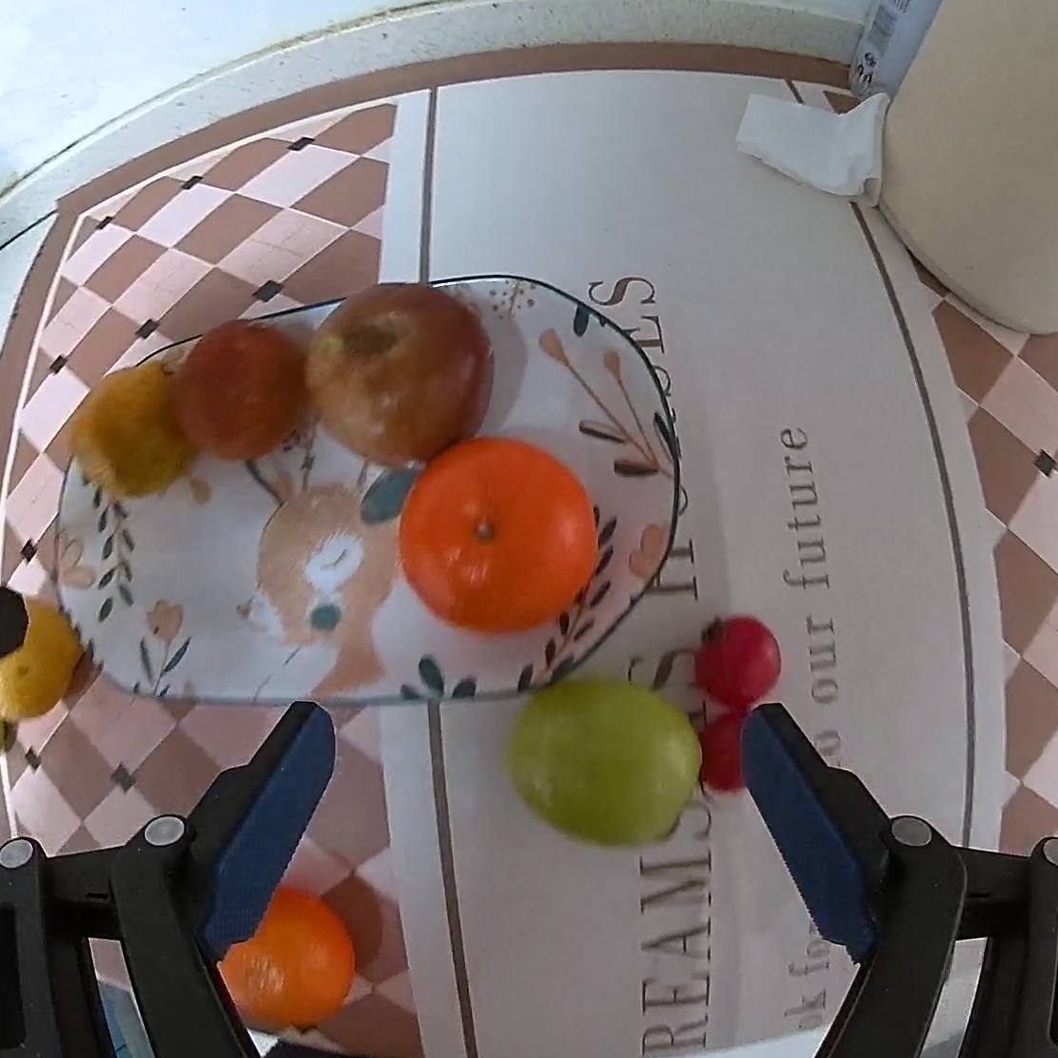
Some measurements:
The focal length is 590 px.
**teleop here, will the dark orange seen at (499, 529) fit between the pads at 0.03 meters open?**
No

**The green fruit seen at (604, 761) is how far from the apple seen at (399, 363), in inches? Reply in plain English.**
The Euclidean distance from the apple seen at (399, 363) to the green fruit seen at (604, 761) measures 5.2 inches.

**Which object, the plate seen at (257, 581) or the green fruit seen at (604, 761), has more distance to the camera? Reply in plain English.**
Checking the plate seen at (257, 581) against the green fruit seen at (604, 761), the farther from the camera turns out to be the plate.

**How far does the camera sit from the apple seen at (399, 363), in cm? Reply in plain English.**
The distance from the camera to the apple seen at (399, 363) is 16.8 centimeters.

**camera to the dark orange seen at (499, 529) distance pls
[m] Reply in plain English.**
The dark orange seen at (499, 529) appears at a camera distance of 0.164 meters.

